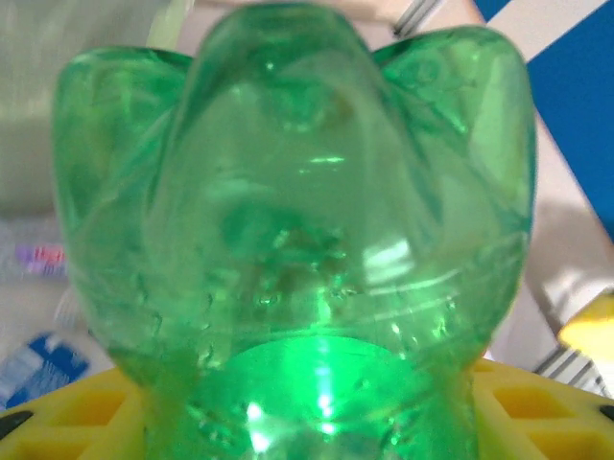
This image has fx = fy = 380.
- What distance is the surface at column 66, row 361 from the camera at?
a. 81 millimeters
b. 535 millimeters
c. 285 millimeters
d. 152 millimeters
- c.
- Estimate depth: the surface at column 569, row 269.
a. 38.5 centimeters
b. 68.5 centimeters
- b.
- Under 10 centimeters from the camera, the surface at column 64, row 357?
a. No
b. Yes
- a.
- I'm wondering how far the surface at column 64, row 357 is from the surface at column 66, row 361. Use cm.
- 0.3 centimeters
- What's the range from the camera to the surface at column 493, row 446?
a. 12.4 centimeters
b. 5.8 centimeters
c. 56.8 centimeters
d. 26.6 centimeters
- b.
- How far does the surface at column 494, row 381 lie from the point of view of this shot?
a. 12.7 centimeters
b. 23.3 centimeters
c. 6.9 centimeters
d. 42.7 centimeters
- c.
